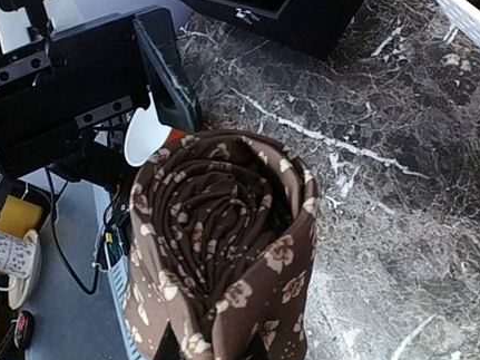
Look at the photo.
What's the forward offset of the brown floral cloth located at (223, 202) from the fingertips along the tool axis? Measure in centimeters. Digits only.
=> 3.0
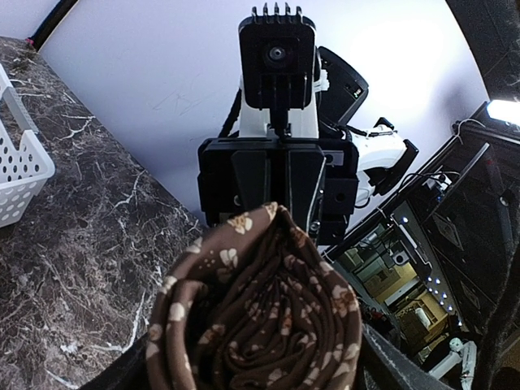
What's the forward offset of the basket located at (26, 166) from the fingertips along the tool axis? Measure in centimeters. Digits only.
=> 15.2
